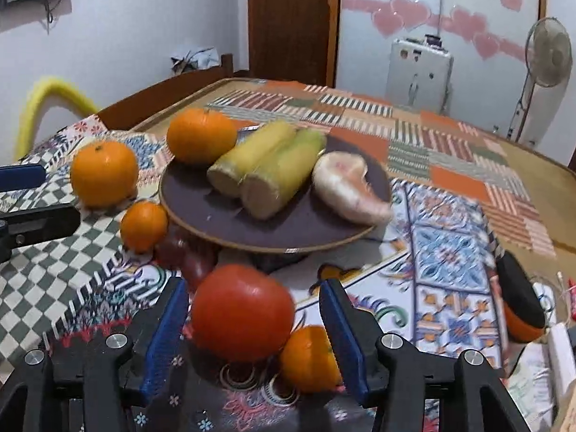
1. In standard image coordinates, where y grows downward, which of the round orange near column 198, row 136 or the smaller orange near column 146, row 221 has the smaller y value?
the round orange
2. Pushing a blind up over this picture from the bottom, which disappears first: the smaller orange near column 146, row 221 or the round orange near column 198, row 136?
the smaller orange
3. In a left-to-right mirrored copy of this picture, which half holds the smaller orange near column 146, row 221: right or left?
right
